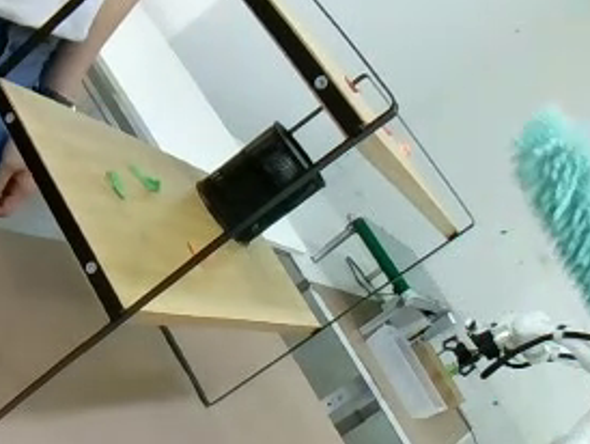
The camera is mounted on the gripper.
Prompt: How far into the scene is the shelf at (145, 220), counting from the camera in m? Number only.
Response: 0.58

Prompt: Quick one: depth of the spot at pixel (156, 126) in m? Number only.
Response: 1.21

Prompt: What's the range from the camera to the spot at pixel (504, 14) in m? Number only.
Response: 3.13

